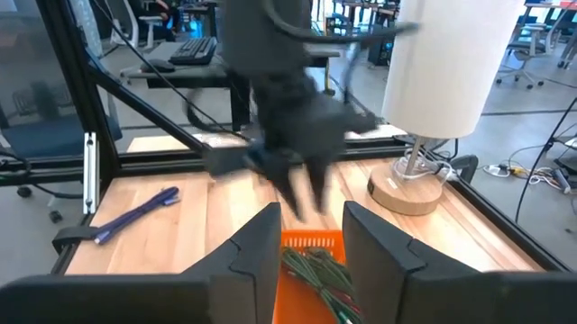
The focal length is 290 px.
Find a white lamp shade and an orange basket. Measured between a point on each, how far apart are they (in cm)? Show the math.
White lamp shade: pixel (445, 61), depth ≈ 41.0 cm
Orange basket: pixel (299, 305), depth ≈ 38.4 cm
Gap in the image plane ≈ 39.2 cm
Depth gap = 41.0 − 38.4 = 2.6 cm
Straight-line distance = √(gap in the image plane² + depth gap²) = √(39.2² + 2.6²) = 39.3 cm
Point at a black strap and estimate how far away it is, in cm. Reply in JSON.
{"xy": [73, 234], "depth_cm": 47.0}
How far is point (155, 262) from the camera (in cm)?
44.2
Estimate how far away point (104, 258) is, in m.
0.44
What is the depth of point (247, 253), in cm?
6.6
